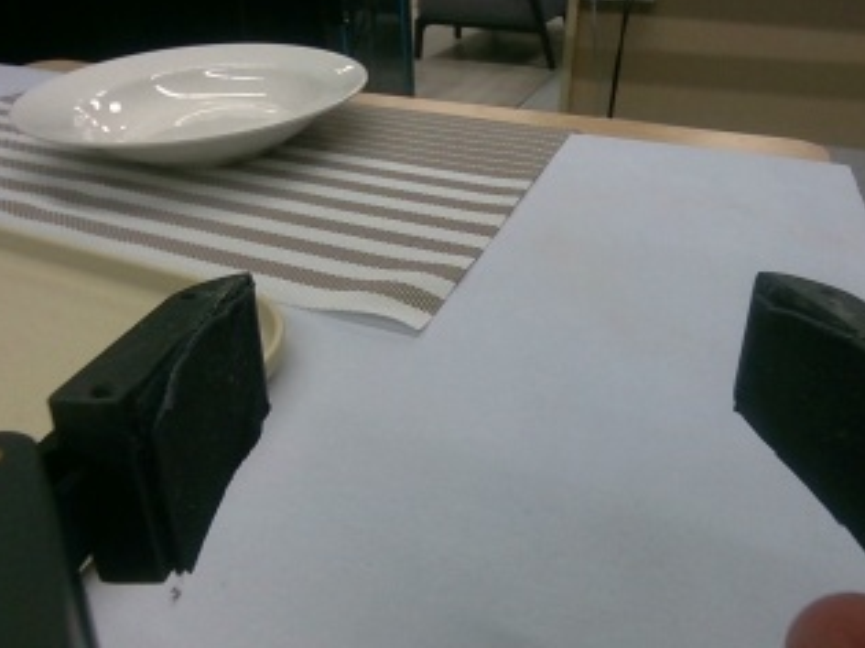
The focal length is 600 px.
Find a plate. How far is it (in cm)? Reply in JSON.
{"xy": [193, 105], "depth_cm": 43.4}
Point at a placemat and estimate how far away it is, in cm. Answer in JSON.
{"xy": [358, 215], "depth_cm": 30.9}
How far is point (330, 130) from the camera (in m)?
0.41
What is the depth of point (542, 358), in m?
0.22
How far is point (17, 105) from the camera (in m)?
0.35
